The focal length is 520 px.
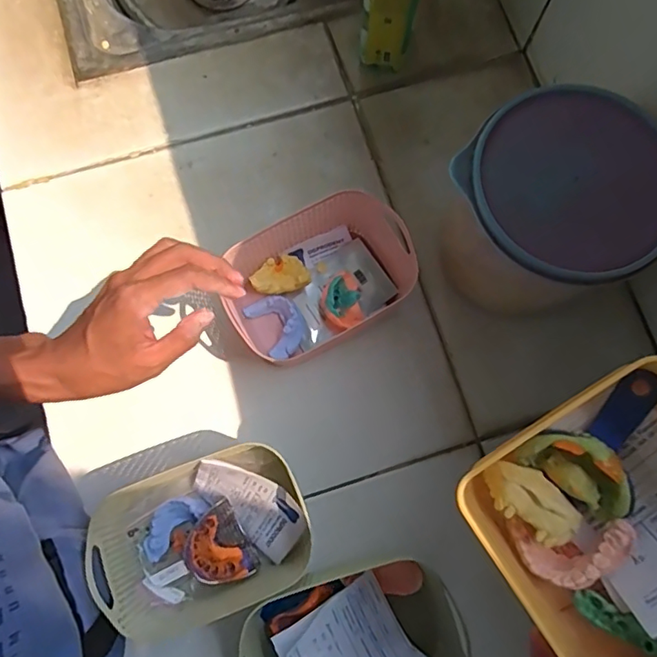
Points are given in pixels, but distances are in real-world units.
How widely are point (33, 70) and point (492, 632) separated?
2.527ft

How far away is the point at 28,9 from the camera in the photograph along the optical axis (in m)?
0.599

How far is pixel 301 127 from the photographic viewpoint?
0.582 metres

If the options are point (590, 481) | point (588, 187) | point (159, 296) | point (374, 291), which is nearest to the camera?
point (590, 481)

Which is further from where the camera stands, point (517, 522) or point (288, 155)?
point (288, 155)

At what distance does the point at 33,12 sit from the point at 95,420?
0.480m

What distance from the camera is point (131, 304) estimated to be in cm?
35.1

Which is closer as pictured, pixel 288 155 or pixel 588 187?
pixel 588 187

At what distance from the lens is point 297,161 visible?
570 millimetres

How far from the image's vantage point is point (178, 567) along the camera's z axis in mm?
459

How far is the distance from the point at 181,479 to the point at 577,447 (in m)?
0.346

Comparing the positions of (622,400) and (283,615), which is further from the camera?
(283,615)

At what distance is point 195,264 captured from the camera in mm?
376

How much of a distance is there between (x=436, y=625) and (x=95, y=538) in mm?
297

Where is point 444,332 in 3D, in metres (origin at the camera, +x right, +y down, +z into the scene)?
(0.119, 0.004, 0.532)

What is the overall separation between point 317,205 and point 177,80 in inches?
10.31

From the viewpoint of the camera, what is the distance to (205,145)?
57.2 centimetres

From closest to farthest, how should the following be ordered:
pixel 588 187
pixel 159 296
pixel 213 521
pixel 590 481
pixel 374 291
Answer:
pixel 590 481 → pixel 159 296 → pixel 588 187 → pixel 213 521 → pixel 374 291

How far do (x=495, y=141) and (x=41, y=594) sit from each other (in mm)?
448

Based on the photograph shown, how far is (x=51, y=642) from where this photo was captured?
0.313 metres

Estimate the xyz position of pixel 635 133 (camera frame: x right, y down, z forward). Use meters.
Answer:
(0.240, -0.152, 0.404)

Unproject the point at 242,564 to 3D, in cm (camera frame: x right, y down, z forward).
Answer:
(-7.6, 20.9, 45.7)

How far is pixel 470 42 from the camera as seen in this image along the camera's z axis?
60.1 cm
